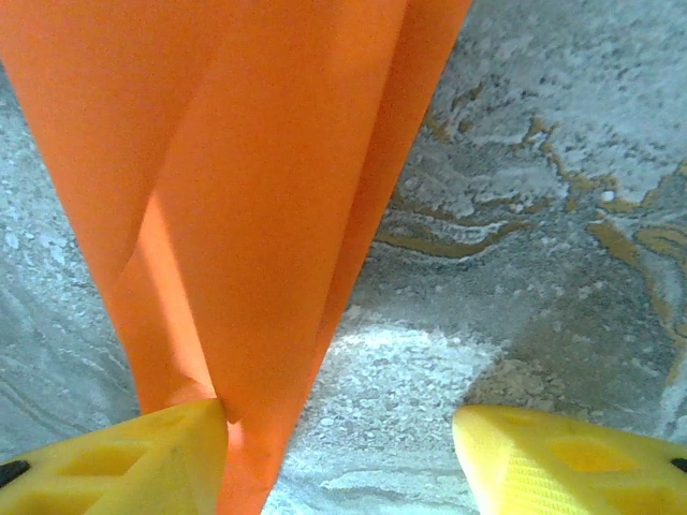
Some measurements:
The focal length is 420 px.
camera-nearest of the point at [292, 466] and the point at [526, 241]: The point at [526, 241]
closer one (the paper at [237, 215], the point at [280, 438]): The paper at [237, 215]
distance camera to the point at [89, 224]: 0.090 m
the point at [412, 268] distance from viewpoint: 0.078 m
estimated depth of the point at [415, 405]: 0.091 m
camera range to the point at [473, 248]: 0.073 m
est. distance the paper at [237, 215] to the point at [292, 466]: 0.072 m
